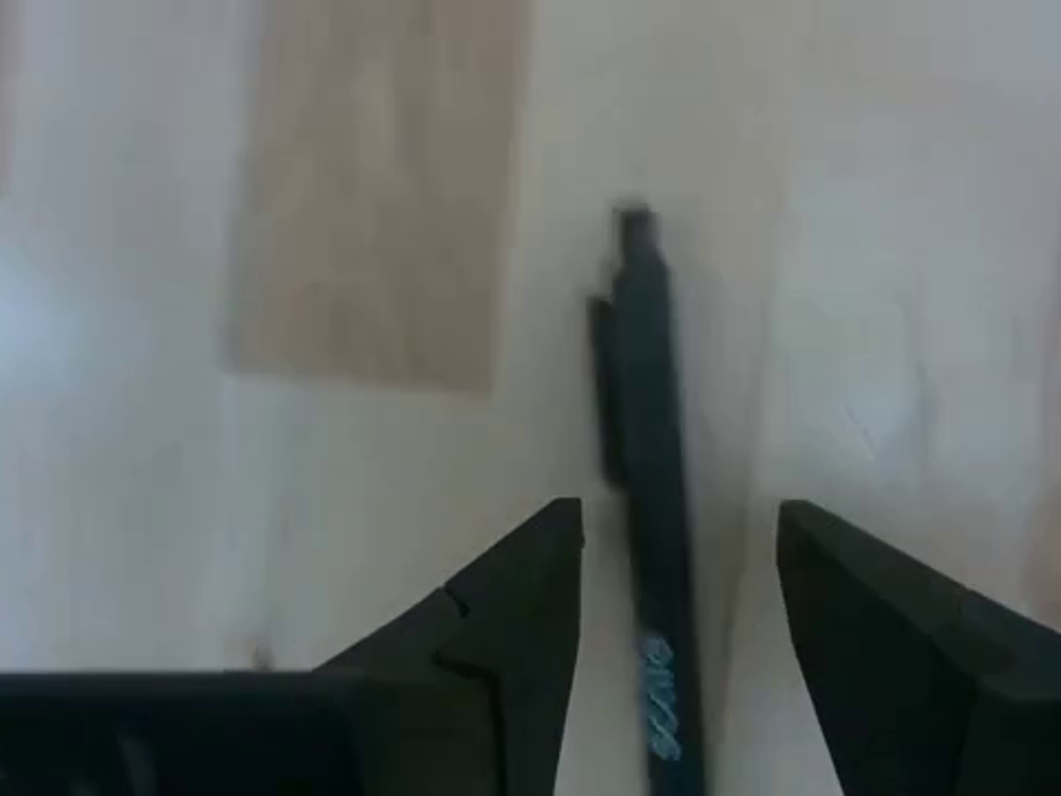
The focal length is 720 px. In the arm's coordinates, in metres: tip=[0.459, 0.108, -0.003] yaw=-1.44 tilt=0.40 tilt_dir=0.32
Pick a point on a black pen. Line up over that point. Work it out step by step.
Black pen: at (655, 467)
Spot straight below the gripper: (682, 522)
Error right in the image ≈ -0.004 m
Error up in the image ≈ 0.009 m
Image right, in the arm's axes = (cos(yaw), sin(yaw)) = (cos(-1.44), sin(-1.44)) = (0.130, -0.991)
Image up, in the arm's axes = (-sin(yaw), cos(yaw)) = (0.991, 0.130)
Move = error right × image right + error up × image up = -0.004 × (0.130, -0.991) + 0.009 × (0.991, 0.130) = (0.008, 0.005) m
Target = tip + move = (0.459, 0.108) + (0.008, 0.005) = (0.467, 0.113) m
Distance to move = √(0.008² + 0.005²) = 0.009 m
Lined up before the move (within 0.02 m)? 0.009 < 0.02, so yes
